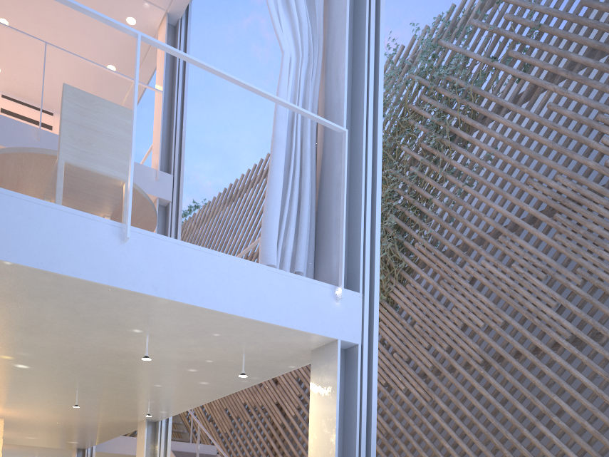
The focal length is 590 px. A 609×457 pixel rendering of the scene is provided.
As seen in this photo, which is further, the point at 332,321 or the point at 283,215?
the point at 283,215

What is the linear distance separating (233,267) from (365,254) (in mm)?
488

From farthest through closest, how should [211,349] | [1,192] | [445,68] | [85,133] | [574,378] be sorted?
[445,68]
[574,378]
[211,349]
[85,133]
[1,192]

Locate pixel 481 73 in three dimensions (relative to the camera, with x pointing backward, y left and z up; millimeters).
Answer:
(-4468, -1128, 898)

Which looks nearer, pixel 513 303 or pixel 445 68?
pixel 513 303

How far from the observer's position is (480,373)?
11.4 ft

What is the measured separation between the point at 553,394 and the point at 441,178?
177 cm

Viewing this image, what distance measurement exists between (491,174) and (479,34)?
155 centimetres

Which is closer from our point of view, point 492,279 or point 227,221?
point 492,279

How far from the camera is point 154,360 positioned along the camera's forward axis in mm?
2087

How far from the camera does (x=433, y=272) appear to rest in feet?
13.5

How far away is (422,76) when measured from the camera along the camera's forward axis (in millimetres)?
4835

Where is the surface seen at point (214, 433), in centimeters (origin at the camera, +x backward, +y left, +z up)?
(-556, 89, -189)

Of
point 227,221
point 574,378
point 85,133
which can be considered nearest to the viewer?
point 85,133

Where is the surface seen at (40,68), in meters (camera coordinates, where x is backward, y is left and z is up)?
(-4.79, 1.83, 1.02)

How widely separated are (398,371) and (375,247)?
7.08ft

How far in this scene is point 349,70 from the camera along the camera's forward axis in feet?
7.68

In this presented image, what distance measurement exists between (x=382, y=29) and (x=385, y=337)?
2.24 metres

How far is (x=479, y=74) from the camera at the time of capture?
4.47m

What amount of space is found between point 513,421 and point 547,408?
20cm

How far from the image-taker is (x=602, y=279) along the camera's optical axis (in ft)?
10.5

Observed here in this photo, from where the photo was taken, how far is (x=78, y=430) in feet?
12.1

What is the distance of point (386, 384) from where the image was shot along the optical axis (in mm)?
4045
